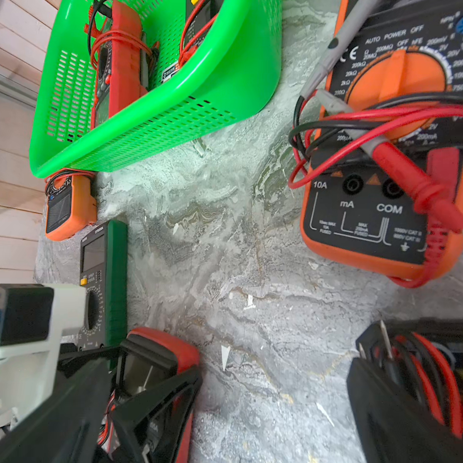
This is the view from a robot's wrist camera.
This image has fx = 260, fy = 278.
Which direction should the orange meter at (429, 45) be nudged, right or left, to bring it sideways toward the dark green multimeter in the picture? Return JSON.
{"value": "left"}

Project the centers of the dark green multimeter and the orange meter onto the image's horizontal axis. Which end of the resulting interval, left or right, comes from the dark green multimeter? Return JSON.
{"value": "left"}

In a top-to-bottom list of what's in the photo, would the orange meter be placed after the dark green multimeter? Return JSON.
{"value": "no"}

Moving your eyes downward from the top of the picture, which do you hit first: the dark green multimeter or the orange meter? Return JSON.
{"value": "the orange meter"}

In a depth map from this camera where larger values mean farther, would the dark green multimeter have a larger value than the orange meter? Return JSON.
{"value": "yes"}

